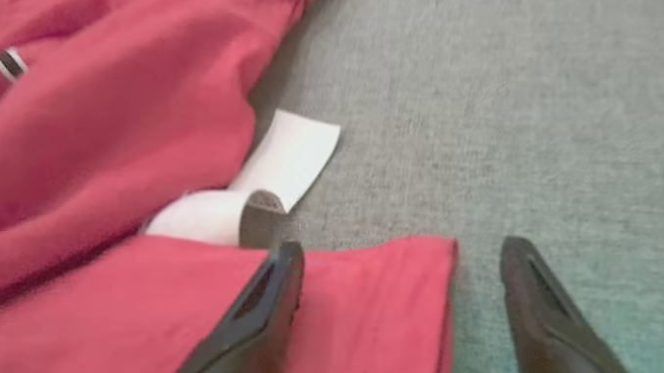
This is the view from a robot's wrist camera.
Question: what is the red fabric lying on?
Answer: a grey cloth-like surface

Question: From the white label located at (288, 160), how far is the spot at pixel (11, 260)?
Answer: about 2.9 in

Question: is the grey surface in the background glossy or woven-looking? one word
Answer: woven-looking

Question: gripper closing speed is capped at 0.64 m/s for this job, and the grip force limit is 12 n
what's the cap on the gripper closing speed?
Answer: 0.64 m/s

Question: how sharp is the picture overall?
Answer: a bit soft and blurry

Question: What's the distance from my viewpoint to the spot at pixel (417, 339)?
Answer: about 3.7 in

